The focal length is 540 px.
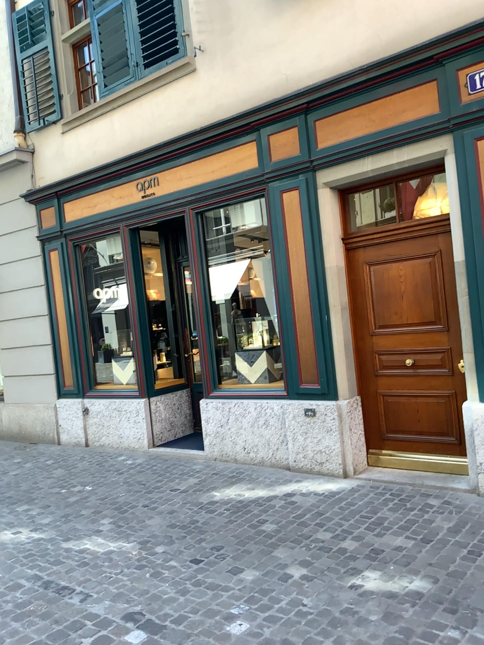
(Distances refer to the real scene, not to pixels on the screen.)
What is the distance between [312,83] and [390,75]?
0.70 metres

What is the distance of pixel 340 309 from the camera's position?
493cm

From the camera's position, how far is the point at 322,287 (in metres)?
4.91

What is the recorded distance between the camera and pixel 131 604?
10.0 ft

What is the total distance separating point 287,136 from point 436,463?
127 inches

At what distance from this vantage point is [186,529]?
13.2 ft

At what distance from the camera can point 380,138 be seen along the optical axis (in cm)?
448

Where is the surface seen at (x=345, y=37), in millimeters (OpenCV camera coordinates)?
(873, -2412, 4590)

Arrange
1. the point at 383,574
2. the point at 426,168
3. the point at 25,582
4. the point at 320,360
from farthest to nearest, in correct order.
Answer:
the point at 320,360
the point at 426,168
the point at 25,582
the point at 383,574

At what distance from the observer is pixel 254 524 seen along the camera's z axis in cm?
402

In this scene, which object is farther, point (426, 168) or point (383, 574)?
point (426, 168)

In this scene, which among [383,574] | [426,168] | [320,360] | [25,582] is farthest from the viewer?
[320,360]

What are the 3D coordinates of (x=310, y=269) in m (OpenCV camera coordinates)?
(0.62, -0.47, 4.97)

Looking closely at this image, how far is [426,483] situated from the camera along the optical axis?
4.51 m

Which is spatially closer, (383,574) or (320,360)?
(383,574)

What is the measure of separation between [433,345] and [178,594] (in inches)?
114

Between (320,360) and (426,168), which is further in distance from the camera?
(320,360)

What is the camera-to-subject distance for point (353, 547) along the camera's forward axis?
138 inches

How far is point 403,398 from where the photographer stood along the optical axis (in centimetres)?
487

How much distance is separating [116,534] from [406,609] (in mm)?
2215

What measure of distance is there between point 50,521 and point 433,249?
155 inches

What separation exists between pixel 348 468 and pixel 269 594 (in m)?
2.04

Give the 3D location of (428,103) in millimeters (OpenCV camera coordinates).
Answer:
(1455, -1705, 4223)
